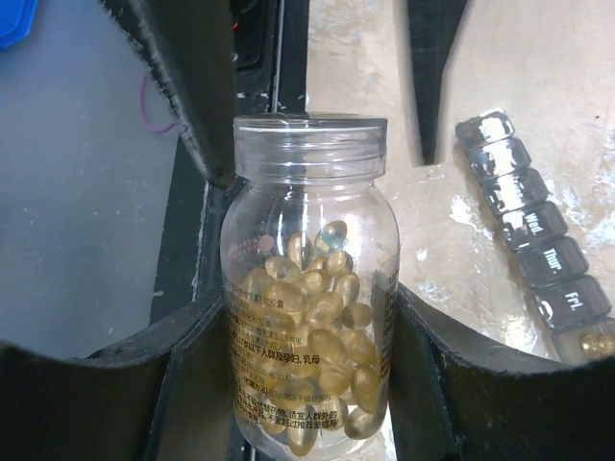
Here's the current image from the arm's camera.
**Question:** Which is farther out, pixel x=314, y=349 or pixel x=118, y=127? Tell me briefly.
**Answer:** Checking pixel x=314, y=349 against pixel x=118, y=127, the farther from the camera turns out to be pixel x=118, y=127.

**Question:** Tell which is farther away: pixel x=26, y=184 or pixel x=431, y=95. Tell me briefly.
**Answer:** Between pixel x=26, y=184 and pixel x=431, y=95, the one lying at greater depth is pixel x=26, y=184.

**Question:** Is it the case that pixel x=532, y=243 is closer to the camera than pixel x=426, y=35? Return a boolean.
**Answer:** False

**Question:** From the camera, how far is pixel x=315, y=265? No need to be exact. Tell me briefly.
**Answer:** The z-distance from the camera to pixel x=315, y=265 is 9 centimeters.

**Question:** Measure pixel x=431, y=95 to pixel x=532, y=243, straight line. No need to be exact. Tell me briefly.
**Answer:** Measured in 3D, the distance from pixel x=431, y=95 to pixel x=532, y=243 is 21 centimeters.

